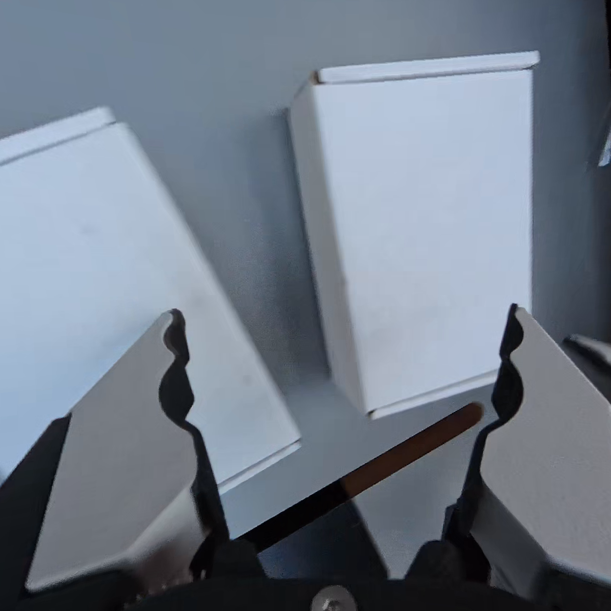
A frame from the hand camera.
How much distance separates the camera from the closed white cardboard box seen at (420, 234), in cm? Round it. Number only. 18
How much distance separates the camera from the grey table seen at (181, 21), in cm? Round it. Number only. 19
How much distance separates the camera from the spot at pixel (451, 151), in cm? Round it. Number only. 18
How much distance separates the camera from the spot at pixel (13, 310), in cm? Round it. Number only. 15
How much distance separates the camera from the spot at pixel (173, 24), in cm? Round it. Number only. 19
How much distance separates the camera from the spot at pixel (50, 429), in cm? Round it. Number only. 9
